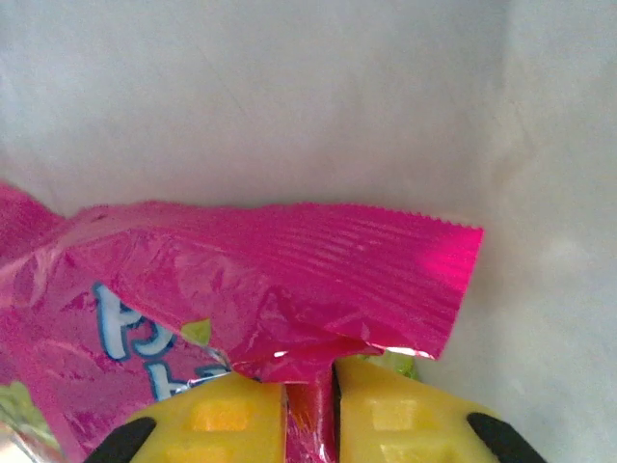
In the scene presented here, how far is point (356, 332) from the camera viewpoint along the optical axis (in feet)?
0.239

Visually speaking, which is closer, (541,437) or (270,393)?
(270,393)

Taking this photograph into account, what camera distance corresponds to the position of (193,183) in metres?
0.110

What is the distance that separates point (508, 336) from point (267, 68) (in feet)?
0.269

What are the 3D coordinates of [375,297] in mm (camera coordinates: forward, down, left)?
(76, 13, -14)

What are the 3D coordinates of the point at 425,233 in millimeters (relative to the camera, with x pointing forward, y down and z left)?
(80, 0, -26)

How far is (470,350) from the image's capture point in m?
0.095

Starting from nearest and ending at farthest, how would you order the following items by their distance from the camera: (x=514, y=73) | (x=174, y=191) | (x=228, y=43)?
(x=514, y=73) < (x=228, y=43) < (x=174, y=191)

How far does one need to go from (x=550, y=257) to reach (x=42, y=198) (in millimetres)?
175

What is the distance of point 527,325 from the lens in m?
0.085

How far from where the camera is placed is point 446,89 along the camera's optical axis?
0.221 ft

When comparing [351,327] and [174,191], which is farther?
[174,191]

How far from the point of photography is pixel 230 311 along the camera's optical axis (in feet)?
0.253

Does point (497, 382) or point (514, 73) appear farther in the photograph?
point (497, 382)

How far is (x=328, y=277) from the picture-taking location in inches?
3.03

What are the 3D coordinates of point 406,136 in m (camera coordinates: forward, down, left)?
(0.075, -0.019, -0.020)

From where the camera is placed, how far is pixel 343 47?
7.2cm

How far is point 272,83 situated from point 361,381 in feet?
0.213

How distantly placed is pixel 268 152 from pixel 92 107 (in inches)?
2.41

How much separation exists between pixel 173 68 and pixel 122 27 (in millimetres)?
16

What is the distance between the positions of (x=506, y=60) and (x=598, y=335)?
6.0cm

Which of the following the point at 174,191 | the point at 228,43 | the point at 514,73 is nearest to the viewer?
the point at 514,73

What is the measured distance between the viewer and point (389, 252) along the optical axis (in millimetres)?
80
